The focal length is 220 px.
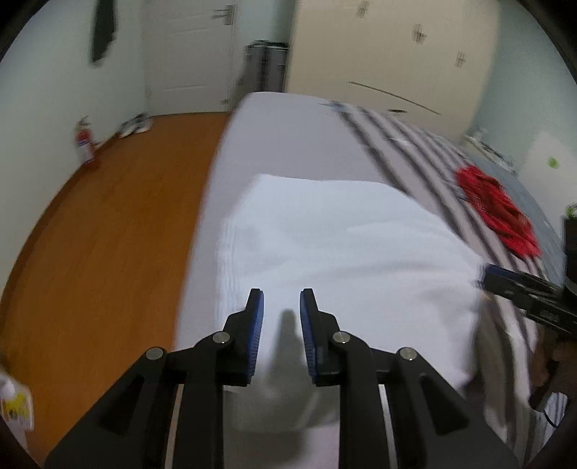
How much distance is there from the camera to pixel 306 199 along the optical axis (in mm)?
238

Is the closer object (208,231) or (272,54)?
(208,231)

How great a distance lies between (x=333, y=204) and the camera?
0.24m

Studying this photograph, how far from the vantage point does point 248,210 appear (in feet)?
0.71

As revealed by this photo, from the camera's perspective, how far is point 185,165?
1.20 metres

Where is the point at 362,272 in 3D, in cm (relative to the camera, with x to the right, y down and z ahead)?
(6.7, 2.9, 17.9)

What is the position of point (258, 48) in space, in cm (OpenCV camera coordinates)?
(-15.4, -118.6, 102.0)

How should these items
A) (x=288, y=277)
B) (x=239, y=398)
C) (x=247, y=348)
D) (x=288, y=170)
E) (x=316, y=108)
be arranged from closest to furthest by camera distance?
(x=247, y=348) < (x=239, y=398) < (x=288, y=277) < (x=288, y=170) < (x=316, y=108)

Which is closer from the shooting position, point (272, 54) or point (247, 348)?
point (247, 348)

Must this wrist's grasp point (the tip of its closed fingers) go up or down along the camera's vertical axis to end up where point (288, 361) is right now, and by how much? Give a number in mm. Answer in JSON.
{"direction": "down", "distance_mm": 44}

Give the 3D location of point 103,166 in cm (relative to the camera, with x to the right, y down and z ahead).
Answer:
(-126.1, -50.2, 112.6)

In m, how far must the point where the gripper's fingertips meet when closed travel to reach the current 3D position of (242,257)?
0.06

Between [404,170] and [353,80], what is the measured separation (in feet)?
3.62

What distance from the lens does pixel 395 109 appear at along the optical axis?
1.23 metres

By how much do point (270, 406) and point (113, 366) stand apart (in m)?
0.76

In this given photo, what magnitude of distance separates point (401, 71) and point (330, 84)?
521 mm

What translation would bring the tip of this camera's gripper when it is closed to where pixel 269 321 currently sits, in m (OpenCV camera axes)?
(-0.009, 0.021, 0.012)

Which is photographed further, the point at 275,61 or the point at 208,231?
the point at 275,61

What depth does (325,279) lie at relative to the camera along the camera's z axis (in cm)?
17.0

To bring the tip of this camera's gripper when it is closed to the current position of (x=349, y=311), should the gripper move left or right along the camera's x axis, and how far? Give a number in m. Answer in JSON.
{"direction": "right", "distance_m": 0.049}

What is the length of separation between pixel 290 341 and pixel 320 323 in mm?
60

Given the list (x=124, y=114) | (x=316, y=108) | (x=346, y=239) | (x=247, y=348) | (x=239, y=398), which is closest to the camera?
(x=247, y=348)

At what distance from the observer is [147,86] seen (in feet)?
4.64

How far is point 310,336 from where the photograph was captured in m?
0.08

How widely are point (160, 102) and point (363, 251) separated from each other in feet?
7.34

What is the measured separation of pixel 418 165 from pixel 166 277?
88.7 cm

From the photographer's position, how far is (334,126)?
1.672 feet
